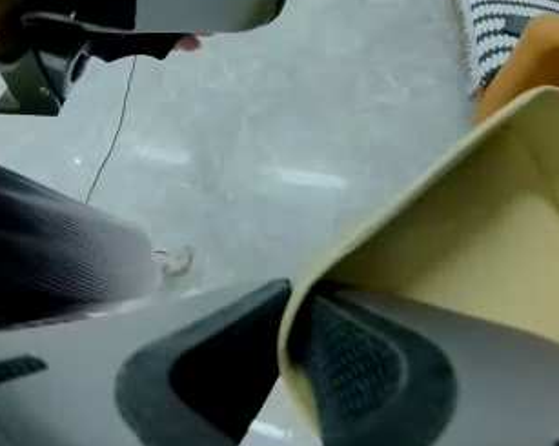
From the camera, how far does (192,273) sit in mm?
852

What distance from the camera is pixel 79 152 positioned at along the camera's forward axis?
1080 millimetres

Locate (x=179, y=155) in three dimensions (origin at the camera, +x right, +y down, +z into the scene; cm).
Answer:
(-37.2, -23.5, 95.8)

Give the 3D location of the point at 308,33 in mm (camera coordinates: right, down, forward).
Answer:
(123, -799, 976)

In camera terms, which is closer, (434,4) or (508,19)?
(508,19)

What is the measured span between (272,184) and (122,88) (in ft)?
3.072

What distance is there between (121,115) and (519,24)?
1480mm

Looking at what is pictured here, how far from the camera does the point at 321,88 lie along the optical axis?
35.54 inches

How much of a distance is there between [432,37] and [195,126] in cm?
104.4

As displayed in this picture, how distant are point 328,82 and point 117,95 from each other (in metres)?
1.003

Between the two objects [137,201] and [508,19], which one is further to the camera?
[137,201]

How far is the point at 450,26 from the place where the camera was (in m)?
0.848

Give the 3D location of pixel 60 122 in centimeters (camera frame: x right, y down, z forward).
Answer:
(-116.2, -45.3, 116.4)

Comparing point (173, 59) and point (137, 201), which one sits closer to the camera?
point (137, 201)

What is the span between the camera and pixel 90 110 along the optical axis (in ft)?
3.726

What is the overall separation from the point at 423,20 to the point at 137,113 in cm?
133.9

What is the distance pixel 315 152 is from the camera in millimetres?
857

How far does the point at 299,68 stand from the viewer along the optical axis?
0.942 metres

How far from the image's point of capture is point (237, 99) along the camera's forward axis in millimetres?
965

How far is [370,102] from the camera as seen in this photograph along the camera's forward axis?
85.3 cm

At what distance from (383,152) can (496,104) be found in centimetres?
38.3
